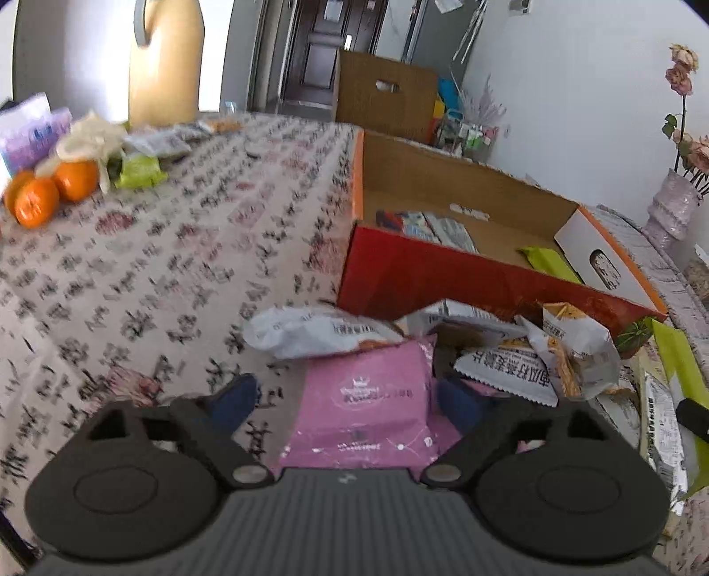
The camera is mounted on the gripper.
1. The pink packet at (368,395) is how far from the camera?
0.137 m
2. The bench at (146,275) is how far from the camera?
0.210 m
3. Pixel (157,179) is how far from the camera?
0.296 m
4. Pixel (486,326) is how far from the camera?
0.171 m
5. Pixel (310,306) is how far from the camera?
0.225 m
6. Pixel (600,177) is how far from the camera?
0.916 m
